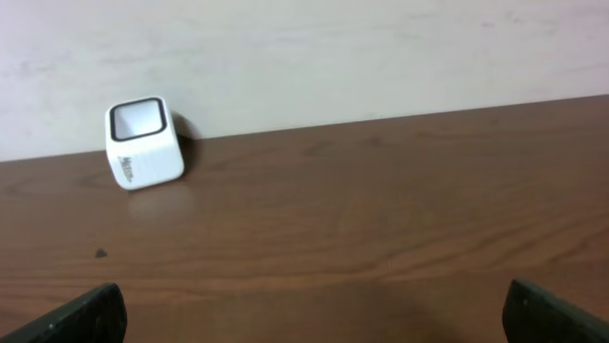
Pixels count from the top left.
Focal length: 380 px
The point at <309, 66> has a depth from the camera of 566 mm.
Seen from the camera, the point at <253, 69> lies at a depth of 568 mm.
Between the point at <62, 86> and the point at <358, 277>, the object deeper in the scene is the point at <62, 86>.
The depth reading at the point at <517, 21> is 536 mm.
